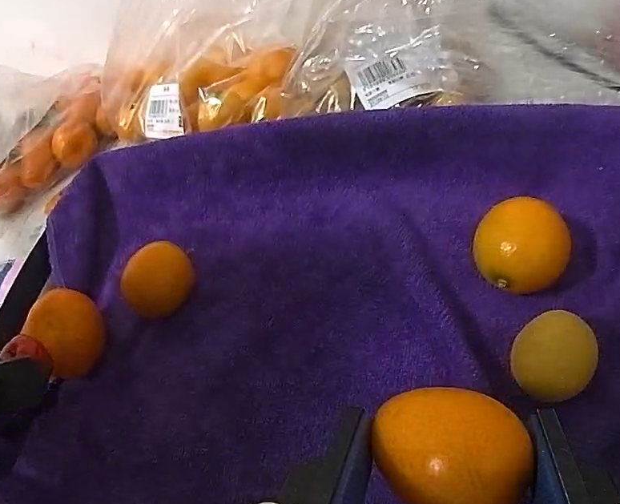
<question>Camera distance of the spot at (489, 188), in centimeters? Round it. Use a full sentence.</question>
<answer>In this image, the depth of the spot at (489, 188) is roughly 20 cm.</answer>
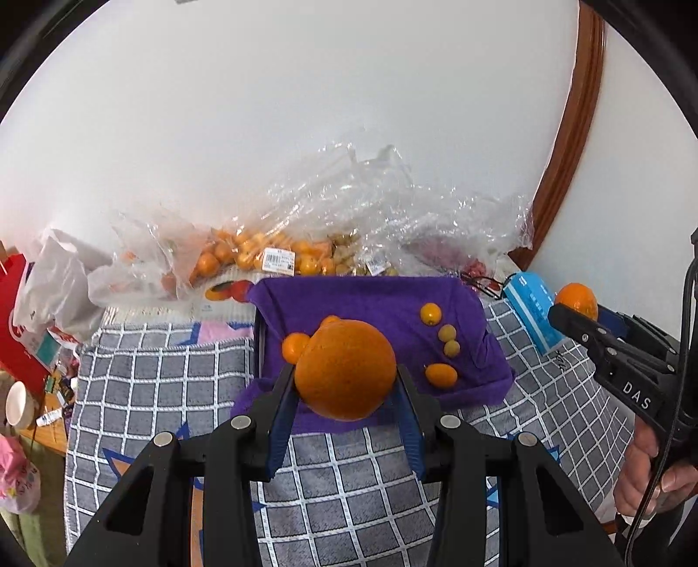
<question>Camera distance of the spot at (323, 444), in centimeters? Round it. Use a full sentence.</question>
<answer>In this image, the depth of the spot at (323, 444) is roughly 26 cm.</answer>
